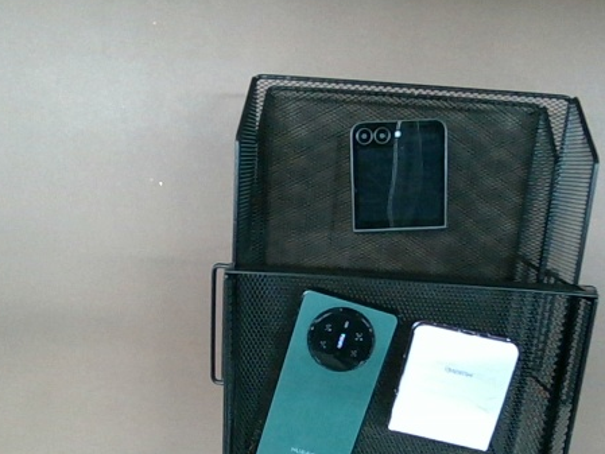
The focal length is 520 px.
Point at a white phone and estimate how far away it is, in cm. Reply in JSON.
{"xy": [454, 385], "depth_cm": 36.8}
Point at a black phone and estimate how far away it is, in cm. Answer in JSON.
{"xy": [399, 175], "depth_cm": 47.3}
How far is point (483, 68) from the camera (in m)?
0.451
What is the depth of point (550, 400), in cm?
38.9
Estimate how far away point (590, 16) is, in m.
0.438
